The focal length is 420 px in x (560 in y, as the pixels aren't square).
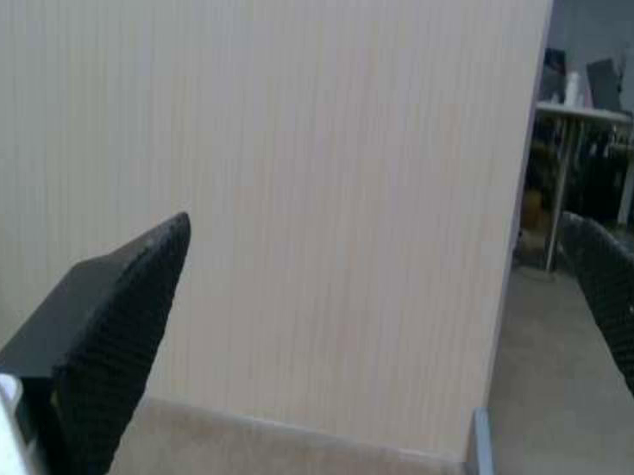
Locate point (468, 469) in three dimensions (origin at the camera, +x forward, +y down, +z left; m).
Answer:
(0.879, 0.368, -0.322)

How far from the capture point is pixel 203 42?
0.793 metres

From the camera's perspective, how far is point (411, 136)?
2.540ft

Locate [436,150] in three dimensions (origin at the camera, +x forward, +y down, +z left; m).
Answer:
(0.773, -0.123, -0.224)

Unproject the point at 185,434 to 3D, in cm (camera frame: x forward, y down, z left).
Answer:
(90.0, 30.8, 27.2)

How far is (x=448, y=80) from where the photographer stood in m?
0.740

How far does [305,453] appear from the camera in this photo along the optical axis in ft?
2.971

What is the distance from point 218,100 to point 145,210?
24.2cm

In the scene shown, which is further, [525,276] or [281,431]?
[525,276]

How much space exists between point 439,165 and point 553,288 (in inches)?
75.77

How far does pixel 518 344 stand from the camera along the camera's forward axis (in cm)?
157.7

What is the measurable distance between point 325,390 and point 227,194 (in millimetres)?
384

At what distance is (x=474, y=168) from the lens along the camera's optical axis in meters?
0.770

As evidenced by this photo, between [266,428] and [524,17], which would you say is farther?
[266,428]

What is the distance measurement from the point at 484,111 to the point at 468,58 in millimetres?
78

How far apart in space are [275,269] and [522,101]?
1.745ft

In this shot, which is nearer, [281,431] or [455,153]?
[455,153]

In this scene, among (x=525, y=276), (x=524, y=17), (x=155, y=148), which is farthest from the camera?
(x=525, y=276)

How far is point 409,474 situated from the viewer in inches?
35.17

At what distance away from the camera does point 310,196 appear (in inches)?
32.74

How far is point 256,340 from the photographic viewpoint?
0.927m

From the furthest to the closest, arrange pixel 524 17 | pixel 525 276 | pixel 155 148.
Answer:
pixel 525 276
pixel 155 148
pixel 524 17

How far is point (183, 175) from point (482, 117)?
588 millimetres
